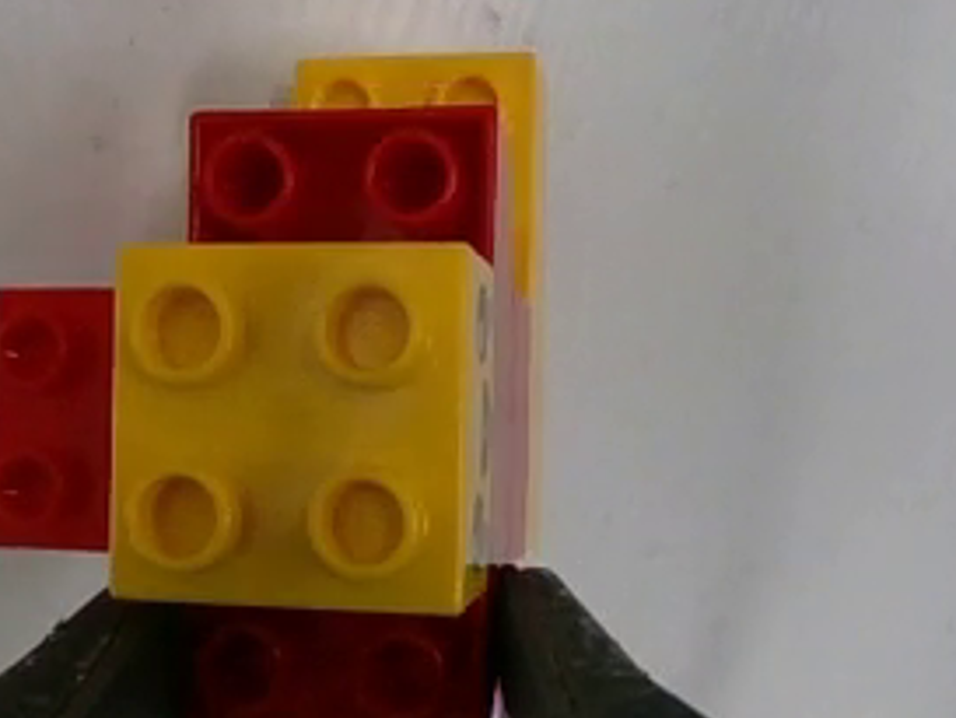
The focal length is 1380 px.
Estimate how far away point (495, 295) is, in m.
0.135
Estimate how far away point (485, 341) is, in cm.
12.6
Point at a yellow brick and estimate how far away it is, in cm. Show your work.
Position in the image: (299, 422)
Opposite edges: (301, 246), (301, 607)
Size in the image = 607 - 246 = 361 px
True size ~ 3.1 cm
Depth = focal length * true size / size in the image = 1380 * 3.1 / 361 = 11.9 cm
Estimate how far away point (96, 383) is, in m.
0.162
